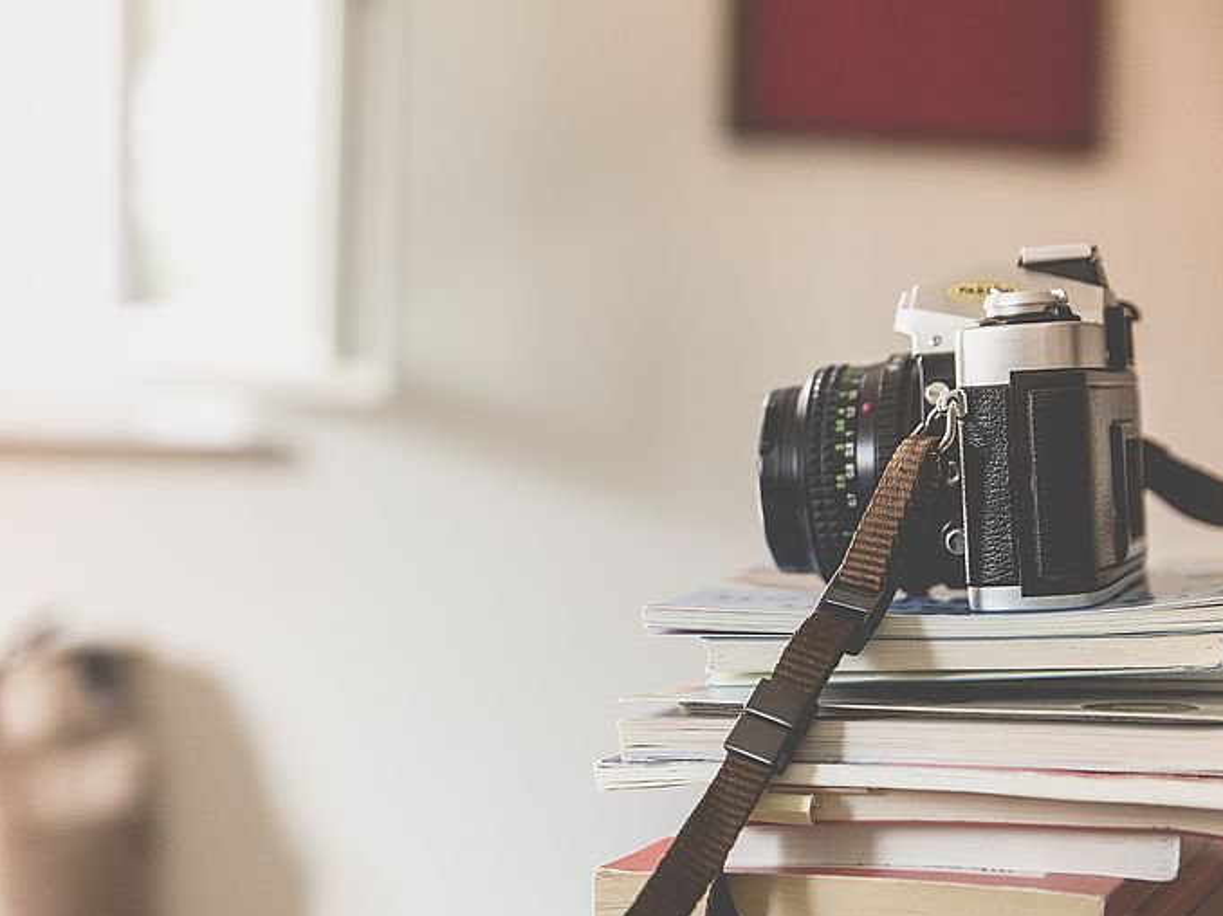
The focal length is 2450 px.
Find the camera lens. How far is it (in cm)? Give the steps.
Pixel: (830, 455)
Endpoints: (778, 565), (895, 354)
Size in the image = √((895 - 778)² + (565 - 354)²) = 241 px
Real size ≈ 7.0 cm
Distance from the camera = focal length × real size / size in the image = 2450 × 7.0 / 241 = 71.2 cm
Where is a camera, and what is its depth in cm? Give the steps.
Pixel: (1011, 439)
Endpoints: (762, 511), (1133, 388)
Size in the image = √((1133 - 762)² + (511 - 388)²) = 391 px
Real size ≈ 11.0 cm
Distance from the camera = focal length × real size / size in the image = 2450 × 11.0 / 391 = 68.9 cm
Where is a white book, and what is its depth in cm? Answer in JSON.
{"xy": [993, 659], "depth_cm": 65.1}
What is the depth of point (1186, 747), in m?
0.619
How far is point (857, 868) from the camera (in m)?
0.647
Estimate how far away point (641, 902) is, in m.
0.631
